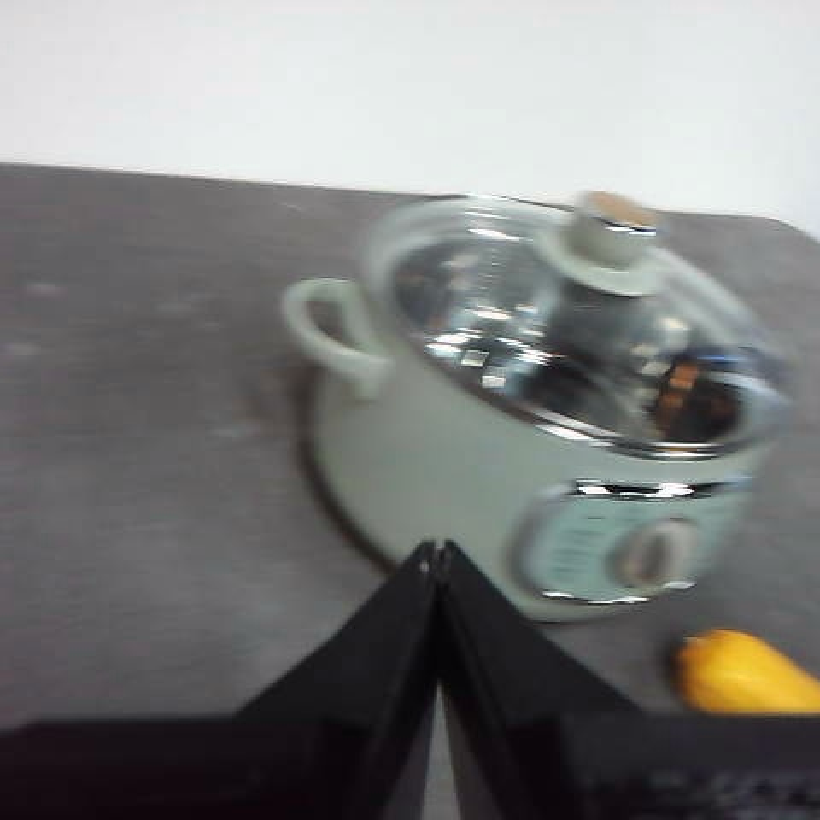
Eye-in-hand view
What does the pot measure across?
1) 26.8 centimeters
2) 15.0 centimeters
3) 47.9 centimeters

1) 26.8 centimeters

Give me the range from the camera to the pot.
1) 19.3 centimeters
2) 11.2 centimeters
3) 33.4 centimeters

3) 33.4 centimeters

